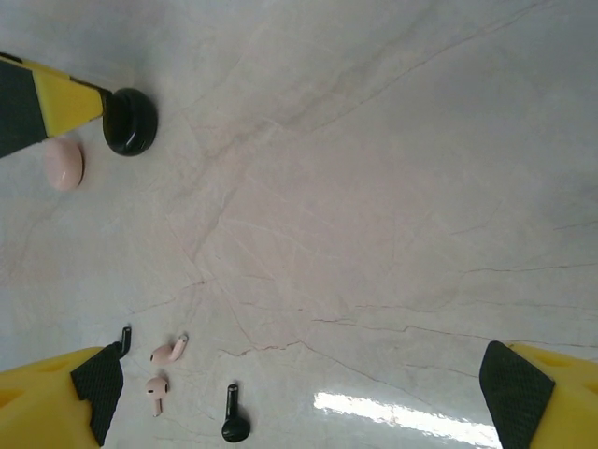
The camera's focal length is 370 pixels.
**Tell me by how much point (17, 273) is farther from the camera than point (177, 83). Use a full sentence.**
Taking point (177, 83) as the reference, point (17, 273) is farther away by 215 mm.

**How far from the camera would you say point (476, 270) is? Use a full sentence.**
The z-distance from the camera to point (476, 270) is 144 mm.

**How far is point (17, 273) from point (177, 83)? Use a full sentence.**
The vector from point (17, 273) to point (177, 83) has a length of 385 mm.

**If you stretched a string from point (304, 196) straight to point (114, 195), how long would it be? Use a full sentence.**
Measured in 3D, the distance from point (304, 196) to point (114, 195) is 197 mm.

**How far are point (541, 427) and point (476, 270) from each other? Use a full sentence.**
The real-world distance between point (541, 427) and point (476, 270) is approximately 79 mm.

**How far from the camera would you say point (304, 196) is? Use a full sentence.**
Looking through the camera, point (304, 196) is about 192 mm away.

